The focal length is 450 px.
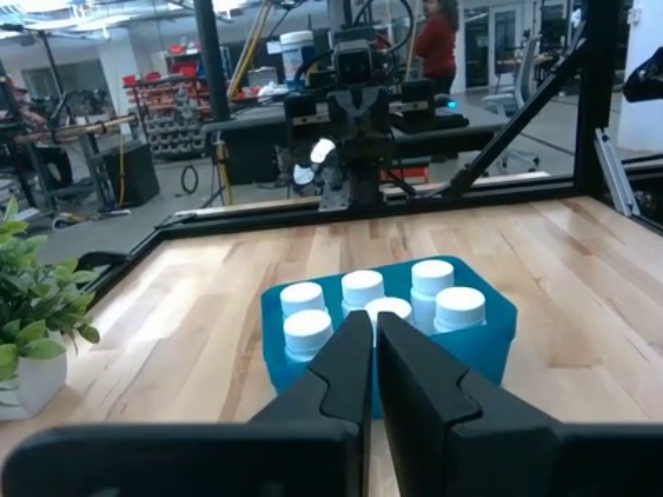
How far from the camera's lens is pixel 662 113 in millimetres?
3421

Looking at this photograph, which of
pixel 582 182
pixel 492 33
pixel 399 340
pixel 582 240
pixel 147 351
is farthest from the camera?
pixel 492 33

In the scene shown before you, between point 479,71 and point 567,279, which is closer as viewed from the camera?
point 567,279

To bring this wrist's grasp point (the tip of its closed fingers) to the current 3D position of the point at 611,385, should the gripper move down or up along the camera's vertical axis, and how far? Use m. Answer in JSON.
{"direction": "down", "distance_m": 0.083}

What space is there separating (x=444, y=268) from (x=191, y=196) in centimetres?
386.2

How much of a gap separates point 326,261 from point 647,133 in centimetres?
392.9

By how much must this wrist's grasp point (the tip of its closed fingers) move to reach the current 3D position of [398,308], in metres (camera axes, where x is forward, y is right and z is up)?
(0.223, 0.039, -0.025)

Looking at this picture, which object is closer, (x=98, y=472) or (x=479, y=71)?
(x=98, y=472)

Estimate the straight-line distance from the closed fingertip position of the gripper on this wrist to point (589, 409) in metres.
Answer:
0.282

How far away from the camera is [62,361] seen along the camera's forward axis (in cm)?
40.8

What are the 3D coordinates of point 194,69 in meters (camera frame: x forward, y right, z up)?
(4.528, -1.392, 1.810)

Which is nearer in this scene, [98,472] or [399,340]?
[98,472]

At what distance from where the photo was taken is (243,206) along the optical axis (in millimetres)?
863

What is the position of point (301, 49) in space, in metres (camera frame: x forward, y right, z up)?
(1.437, -0.096, 0.640)

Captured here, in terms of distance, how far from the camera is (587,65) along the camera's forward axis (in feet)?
2.184

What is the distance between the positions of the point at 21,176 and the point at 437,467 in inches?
176.46

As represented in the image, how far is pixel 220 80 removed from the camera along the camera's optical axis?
1142mm

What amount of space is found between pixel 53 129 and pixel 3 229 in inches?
153.11

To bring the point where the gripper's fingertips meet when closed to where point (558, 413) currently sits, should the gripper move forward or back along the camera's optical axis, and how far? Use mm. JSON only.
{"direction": "forward", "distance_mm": 204}

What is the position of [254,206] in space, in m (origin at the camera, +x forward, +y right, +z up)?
(0.854, -0.146, 0.080)

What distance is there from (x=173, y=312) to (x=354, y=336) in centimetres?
48.4

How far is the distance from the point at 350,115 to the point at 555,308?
1.020 feet

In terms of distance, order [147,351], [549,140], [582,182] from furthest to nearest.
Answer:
[549,140] → [582,182] → [147,351]

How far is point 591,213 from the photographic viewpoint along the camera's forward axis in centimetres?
65.1

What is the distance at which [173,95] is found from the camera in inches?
179.84

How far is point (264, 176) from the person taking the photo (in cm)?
120.3

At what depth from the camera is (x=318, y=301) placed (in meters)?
0.379
